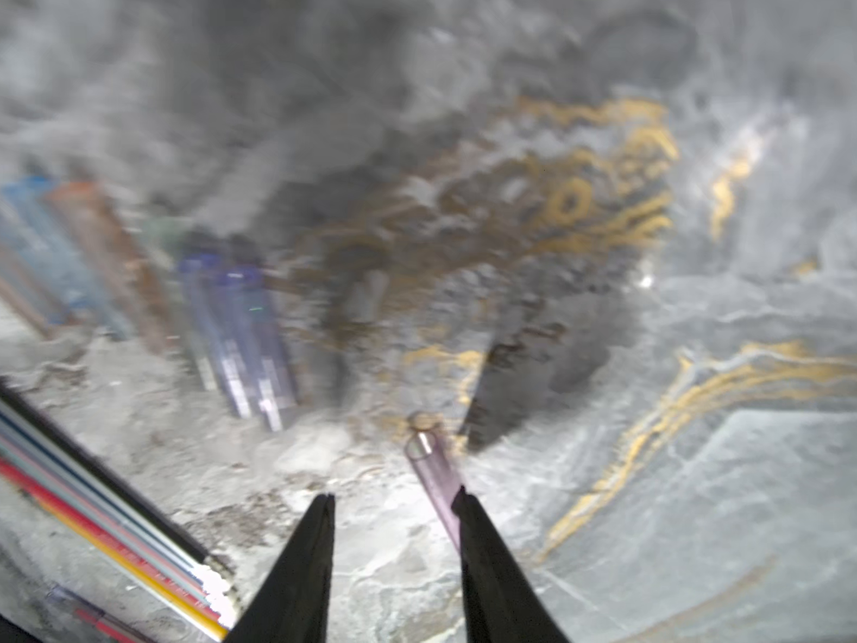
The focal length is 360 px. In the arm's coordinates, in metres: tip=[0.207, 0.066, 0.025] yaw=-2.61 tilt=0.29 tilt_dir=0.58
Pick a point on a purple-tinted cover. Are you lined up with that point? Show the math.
Purple-tinted cover: at (432, 464)
Where the gripper would land: (420, 460)
Gap right in the image ≈ 0.004 m
Gap up in the image ≈ 0.000 m
Image right, in the arm's axes = (cos(yaw), sin(yaw)) = (cos(-2.61), sin(-2.61)) = (-0.862, -0.507)
Image up, in the arm's axes = (-sin(yaw), cos(yaw)) = (0.507, -0.862)
Move = gap right × image right + gap up × image up = 0.004 × (-0.862, -0.507) + 0.000 × (0.507, -0.862) = (-0.003, -0.002) m
Target = tip + move = (0.207, 0.066) + (-0.003, -0.002) = (0.204, 0.064) m
Distance to move = √((-0.003)² + (-0.002)²) = 0.004 m
Lined up (within 0.02 m)? 0.004 < 0.02, so yes
